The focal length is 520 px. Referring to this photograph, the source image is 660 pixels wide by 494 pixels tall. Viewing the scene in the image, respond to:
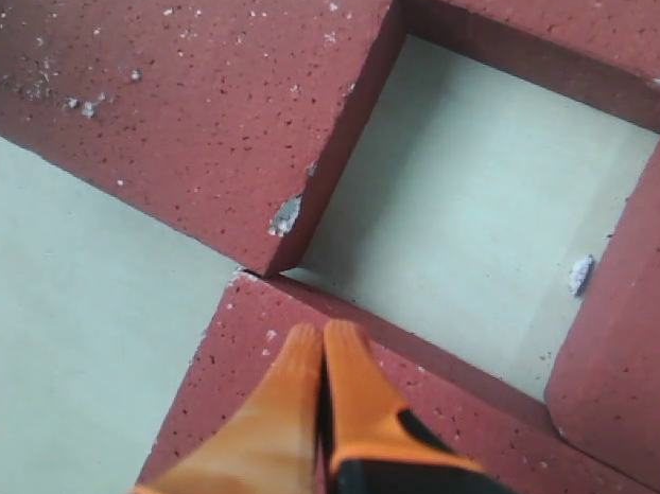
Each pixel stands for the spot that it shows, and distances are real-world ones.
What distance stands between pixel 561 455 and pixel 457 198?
4.24 inches

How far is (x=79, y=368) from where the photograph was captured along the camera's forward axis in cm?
27.4

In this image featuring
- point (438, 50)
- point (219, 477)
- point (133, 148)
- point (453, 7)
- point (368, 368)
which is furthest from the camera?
point (438, 50)

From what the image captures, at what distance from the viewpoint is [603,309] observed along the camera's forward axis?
188mm

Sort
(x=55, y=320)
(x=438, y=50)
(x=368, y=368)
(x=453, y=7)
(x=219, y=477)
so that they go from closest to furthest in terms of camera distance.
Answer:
(x=219, y=477)
(x=368, y=368)
(x=453, y=7)
(x=438, y=50)
(x=55, y=320)

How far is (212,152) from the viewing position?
0.207 metres

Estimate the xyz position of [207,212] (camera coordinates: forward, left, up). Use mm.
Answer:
(207, 49, 14)

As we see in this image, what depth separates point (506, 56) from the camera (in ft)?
0.692

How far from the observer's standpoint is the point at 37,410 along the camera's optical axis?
279 millimetres

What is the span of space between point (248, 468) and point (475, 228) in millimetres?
186

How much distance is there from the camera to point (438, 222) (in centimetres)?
23.5

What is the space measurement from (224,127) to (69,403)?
6.76 inches

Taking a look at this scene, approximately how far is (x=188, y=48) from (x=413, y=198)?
11.5 centimetres

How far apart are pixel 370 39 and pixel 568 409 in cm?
14.7

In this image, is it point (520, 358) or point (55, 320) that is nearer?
point (520, 358)

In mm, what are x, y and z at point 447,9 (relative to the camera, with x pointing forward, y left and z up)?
(192, -44, 89)

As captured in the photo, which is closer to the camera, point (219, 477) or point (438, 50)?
point (219, 477)

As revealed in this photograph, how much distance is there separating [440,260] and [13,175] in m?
0.229

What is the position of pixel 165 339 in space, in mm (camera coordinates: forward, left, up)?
(264, 82, -46)

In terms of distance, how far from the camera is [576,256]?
22.3 centimetres

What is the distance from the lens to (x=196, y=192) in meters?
0.208

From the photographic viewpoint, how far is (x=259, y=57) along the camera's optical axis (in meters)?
0.202

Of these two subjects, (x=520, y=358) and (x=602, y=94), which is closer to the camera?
(x=602, y=94)
